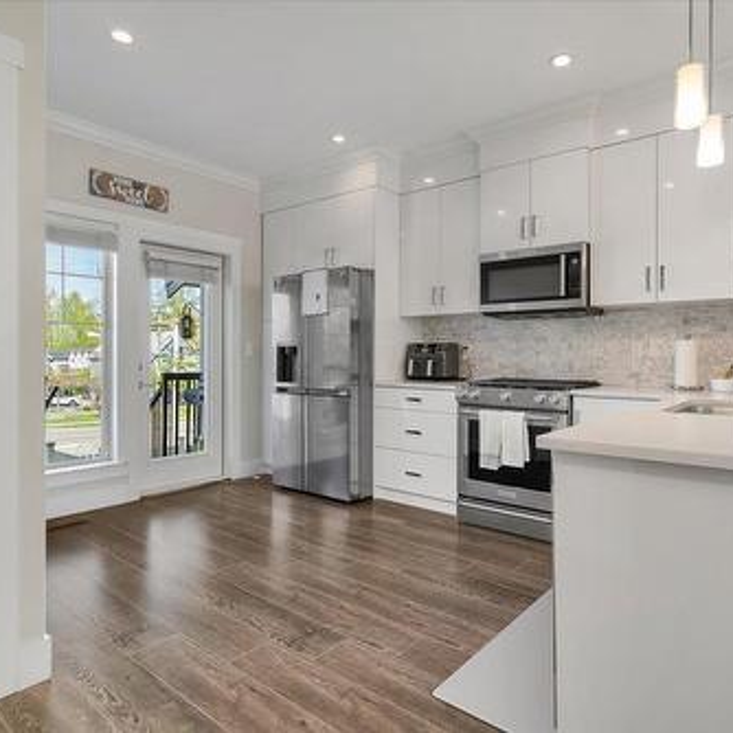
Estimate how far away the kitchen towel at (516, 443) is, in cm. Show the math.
Endpoints: (515, 412), (514, 467)
Actual size: about 34.1 cm
Size in pixels = sqrt((515 - 514)^2 + (467 - 412)^2) = 55 px
Focal length: about 530 px
Depth = focal length * actual size / size in pixels = 530 * 34.1 / 55 = 328.6 cm
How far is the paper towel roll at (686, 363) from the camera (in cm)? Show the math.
Endpoints: (687, 338), (687, 389)
Actual size: about 30.0 cm
Size in pixels = 389 - 338 = 51 px
Depth = focal length * actual size / size in pixels = 530 * 30.0 / 51 = 311.8 cm
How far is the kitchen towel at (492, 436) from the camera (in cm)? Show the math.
Endpoints: (490, 410), (489, 470)
Actual size: about 38.0 cm
Size in pixels = sqrt((490 - 489)^2 + (470 - 410)^2) = 60 px
Depth = focal length * actual size / size in pixels = 530 * 38.0 / 60 = 335.7 cm
